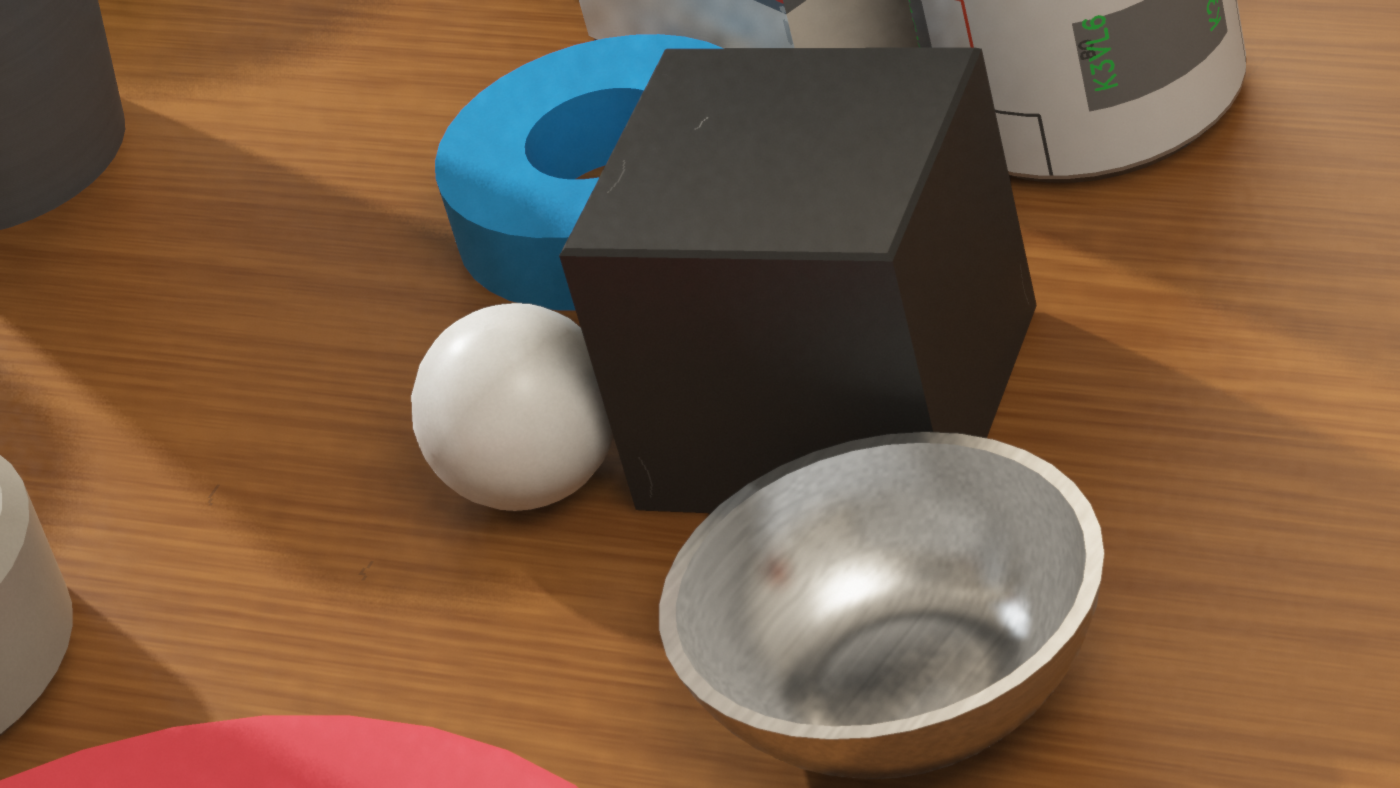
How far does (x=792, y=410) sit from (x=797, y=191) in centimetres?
4.1

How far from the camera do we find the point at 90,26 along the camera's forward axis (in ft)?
3.012

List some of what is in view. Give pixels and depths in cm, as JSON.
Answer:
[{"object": "bowl", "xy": [885, 602], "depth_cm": 75.6}, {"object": "block", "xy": [797, 262], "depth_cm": 74.3}]

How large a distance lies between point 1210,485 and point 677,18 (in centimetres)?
18.9

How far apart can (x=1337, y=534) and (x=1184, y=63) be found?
0.413ft

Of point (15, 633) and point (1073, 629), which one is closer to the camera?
point (1073, 629)

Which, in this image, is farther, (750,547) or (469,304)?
(469,304)

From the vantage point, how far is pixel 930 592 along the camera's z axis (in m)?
0.754

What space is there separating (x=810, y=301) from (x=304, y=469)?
0.134m

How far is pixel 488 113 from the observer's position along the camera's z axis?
2.895 ft

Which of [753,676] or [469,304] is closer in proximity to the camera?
[753,676]

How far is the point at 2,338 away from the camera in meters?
0.891

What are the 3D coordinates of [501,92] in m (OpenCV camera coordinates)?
(-0.042, -0.064, 0.888)

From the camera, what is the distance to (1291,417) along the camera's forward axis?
30.64 inches

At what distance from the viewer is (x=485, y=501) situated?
0.793m

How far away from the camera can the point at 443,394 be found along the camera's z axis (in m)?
0.785

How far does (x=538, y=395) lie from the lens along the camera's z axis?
2.561 feet

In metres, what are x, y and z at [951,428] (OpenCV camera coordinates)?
(0.047, 0.006, 0.771)
